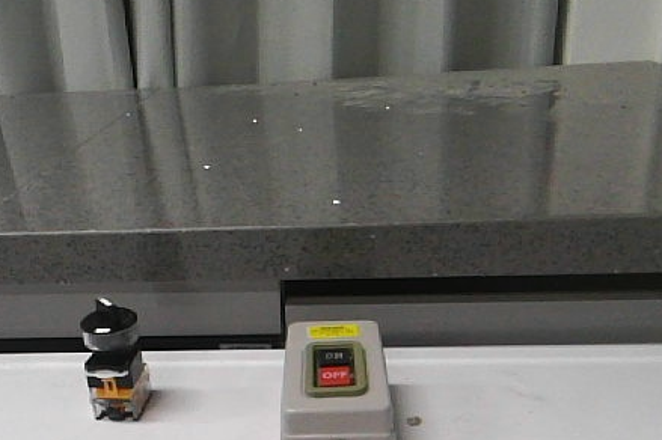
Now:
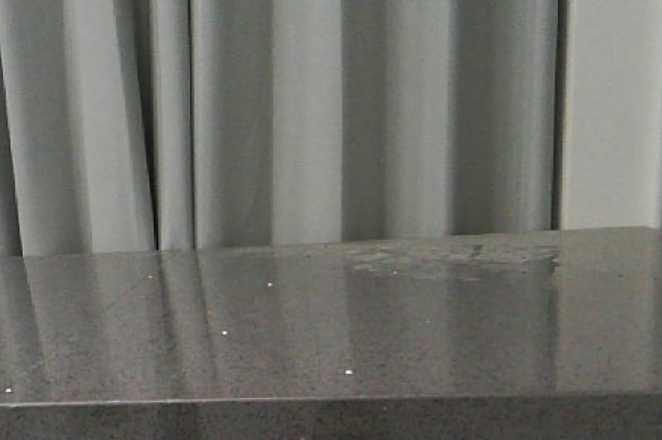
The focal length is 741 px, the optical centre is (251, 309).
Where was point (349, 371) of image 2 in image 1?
[336, 201]
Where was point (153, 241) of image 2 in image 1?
[130, 80]
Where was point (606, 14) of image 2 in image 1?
out of view
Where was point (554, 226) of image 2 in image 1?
[556, 62]
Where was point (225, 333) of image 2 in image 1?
[207, 167]
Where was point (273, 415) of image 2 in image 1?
[257, 243]
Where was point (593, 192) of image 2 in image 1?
[600, 23]
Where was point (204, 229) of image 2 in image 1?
[185, 66]
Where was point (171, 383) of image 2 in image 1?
[150, 214]
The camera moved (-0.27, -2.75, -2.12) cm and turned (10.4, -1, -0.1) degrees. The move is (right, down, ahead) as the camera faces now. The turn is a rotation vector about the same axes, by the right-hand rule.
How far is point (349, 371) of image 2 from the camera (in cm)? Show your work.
Same point in image 1: (336, 201)
Lens distortion: small
Without the rotation = (336, 201) rotated by (-10.4, 1, 0.1) degrees = (348, 336)
Shift in y = 336 − 371 = -35 px
Pixels from centre = 336 − 309 = 27 px
Depth = (focal length × move down − pixels from centre × move ahead) / shift = (741 × (-2.75) − 27 × (-2.12)) / (-35) = (-2037.75 − (-57.24)) / (-35) = -1980.51 / (-35) = 56.6 cm
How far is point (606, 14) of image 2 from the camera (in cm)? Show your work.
Same point in image 1: out of view, so can't triangulate
Depth by eye ≈ 98.5 cm
